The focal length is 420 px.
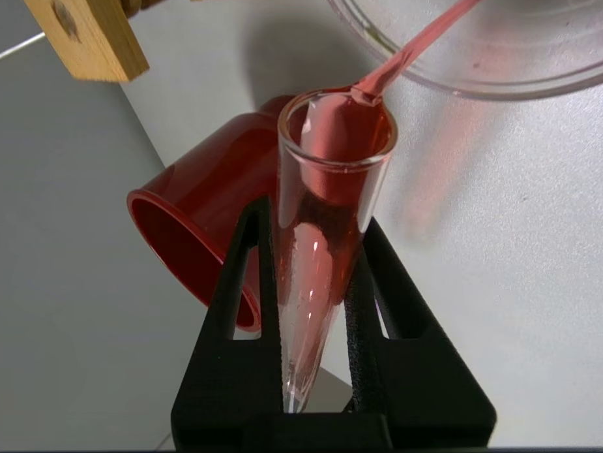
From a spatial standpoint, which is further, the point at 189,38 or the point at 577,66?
the point at 189,38

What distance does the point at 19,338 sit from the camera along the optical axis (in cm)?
33.2

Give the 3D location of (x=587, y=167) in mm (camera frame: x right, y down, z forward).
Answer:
(92, -19, 143)

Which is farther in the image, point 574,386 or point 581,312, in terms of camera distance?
point 574,386

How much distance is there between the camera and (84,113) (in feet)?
1.045

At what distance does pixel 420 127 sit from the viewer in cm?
17.4

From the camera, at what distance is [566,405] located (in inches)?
9.23

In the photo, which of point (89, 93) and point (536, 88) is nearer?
point (536, 88)

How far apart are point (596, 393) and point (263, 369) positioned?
8.29 inches

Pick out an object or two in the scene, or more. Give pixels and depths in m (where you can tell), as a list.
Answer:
- thin red stream [418,42]
- dish [515,91]: 0.097 m

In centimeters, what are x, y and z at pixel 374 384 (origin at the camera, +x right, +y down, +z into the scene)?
(1.3, 2.8, 7.5)

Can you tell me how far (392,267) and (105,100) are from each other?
0.311 metres

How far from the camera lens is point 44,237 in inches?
12.76

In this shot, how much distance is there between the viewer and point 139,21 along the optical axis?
9.79 inches

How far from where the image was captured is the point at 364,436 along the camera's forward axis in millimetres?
61

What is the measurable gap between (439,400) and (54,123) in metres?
0.332

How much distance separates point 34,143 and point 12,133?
0.016 metres

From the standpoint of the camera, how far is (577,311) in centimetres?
18.6
